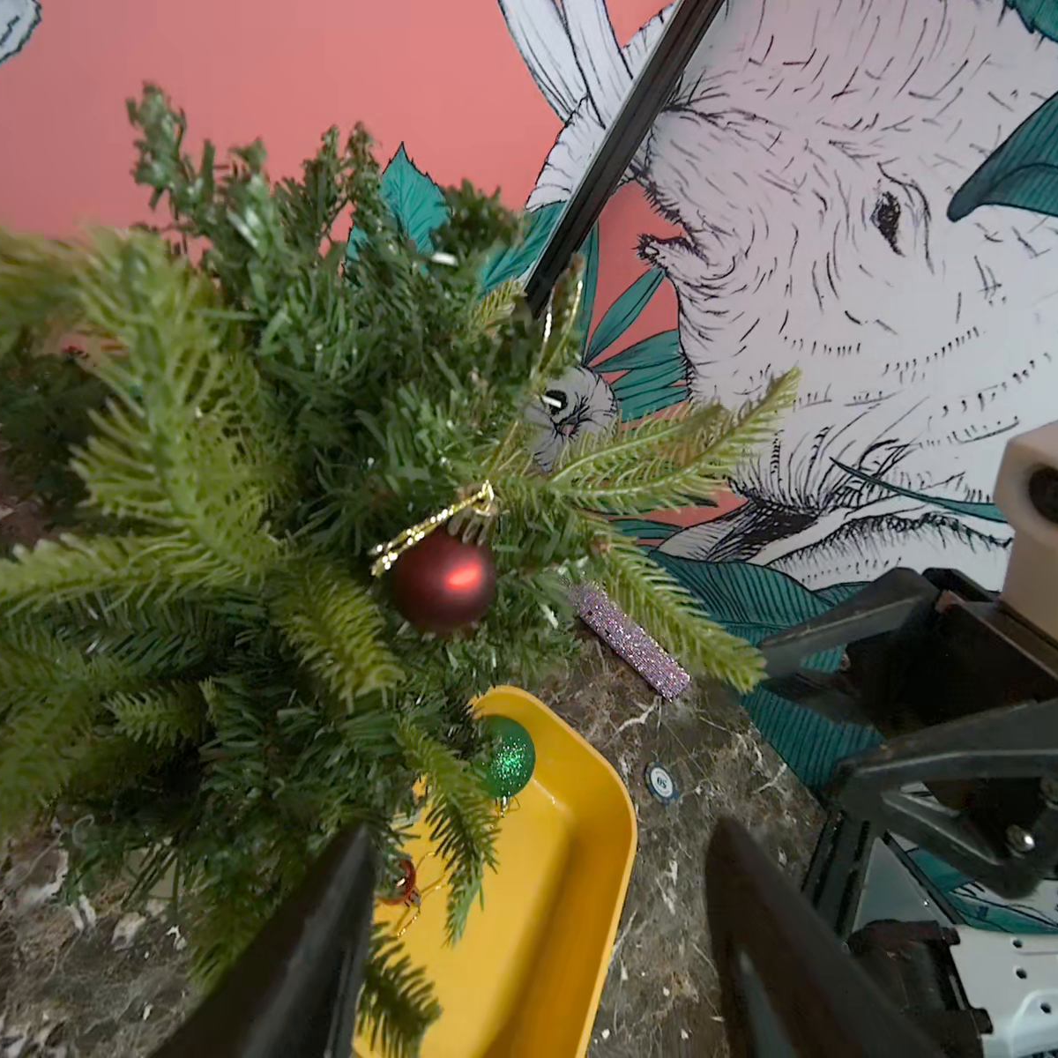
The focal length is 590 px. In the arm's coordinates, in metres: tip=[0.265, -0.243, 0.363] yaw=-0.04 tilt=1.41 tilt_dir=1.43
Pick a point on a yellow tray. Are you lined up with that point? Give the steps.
Yellow tray: pixel (519, 979)
Where the gripper would land if it went straight down: (389, 978)
Offset right in the image ≈ 0.180 m
Offset up in the image ≈ 0.092 m
Image right, in the arm's axes = (cos(yaw), sin(yaw)) = (cos(-0.04), sin(-0.04)) = (0.999, -0.040)
Image up, in the arm's axes = (-sin(yaw), cos(yaw)) = (0.040, 0.999)
Move = offset right · image right + offset up · image up = 0.180 · (0.999, -0.040) + 0.092 · (0.040, 0.999) = (0.183, 0.085) m
Goal = tip + move = (0.265, -0.243) + (0.183, 0.085) = (0.448, -0.158) m
Distance to move = √(0.183² + 0.085²) = 0.202 m
Lined up (within 0.02 m)? 0.202 ≥ 0.02, so no
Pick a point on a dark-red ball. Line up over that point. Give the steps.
Dark-red ball: pixel (443, 575)
Where the gripper would land if it went straight down: (389, 978)
Offset right in the image ≈ -0.020 m, after correcting for the viewing angle (in raw pixels, the point is right of the landing spot)
Offset up in the image ≈ 0.058 m
Image right, in the arm's axes = (cos(yaw), sin(yaw)) = (cos(-0.04), sin(-0.04)) = (0.999, -0.040)
Image up, in the arm's axes = (-sin(yaw), cos(yaw)) = (0.040, 0.999)
Move = offset right · image right + offset up · image up = -0.020 · (0.999, -0.040) + 0.058 · (0.040, 0.999) = (-0.018, 0.059) m
Goal = tip + move = (0.265, -0.243) + (-0.018, 0.059) = (0.247, -0.184) m
Distance to move = √((-0.018)² + 0.059²) = 0.062 m
Lined up to begin with (within 0.02 m)? 0.062 ≥ 0.02, so no
